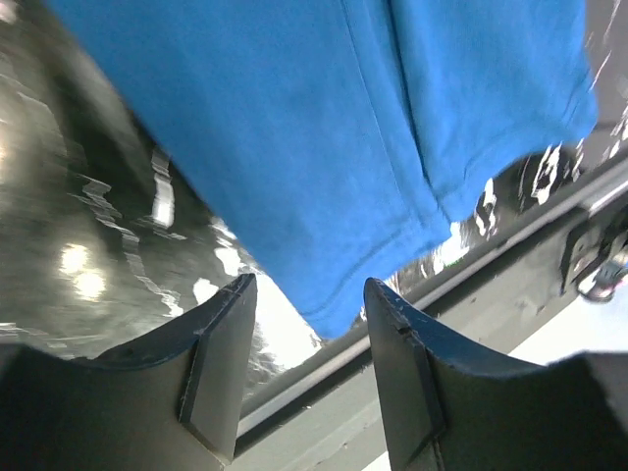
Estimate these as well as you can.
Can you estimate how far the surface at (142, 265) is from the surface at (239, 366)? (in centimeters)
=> Around 6.3 centimeters, point to point.
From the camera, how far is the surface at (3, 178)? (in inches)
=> Maybe 4.6 inches.
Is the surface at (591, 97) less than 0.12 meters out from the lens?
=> no
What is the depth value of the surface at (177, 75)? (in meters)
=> 0.123 meters.
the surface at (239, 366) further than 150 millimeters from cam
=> no
